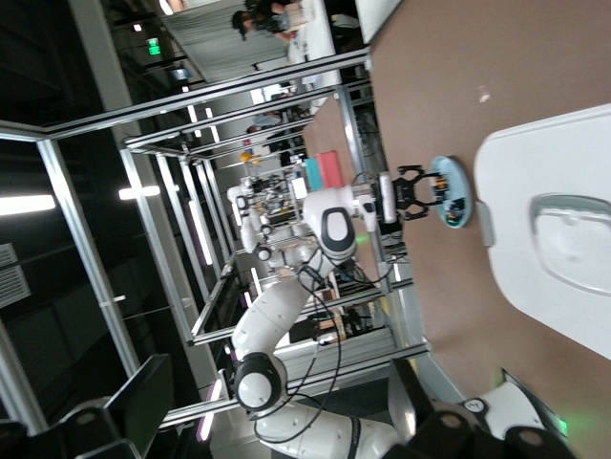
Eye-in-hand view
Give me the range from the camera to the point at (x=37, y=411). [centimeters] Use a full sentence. From the lens, the point at (x=37, y=411) is about 90.7 cm away.
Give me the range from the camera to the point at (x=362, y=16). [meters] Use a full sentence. The z-distance from the camera to the point at (x=362, y=16) is 1.264 m.
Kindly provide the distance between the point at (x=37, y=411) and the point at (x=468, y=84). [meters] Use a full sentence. Taking depth into account, the point at (x=37, y=411) and the point at (x=468, y=84) are 1.250 m apart.
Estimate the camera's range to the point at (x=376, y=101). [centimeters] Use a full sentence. From the viewpoint of this photo, the point at (x=376, y=101) is 134.5 cm away.
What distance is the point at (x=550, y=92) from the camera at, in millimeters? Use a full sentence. The point at (x=550, y=92) appears at a camera distance of 536 mm.
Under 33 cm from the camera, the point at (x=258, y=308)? No
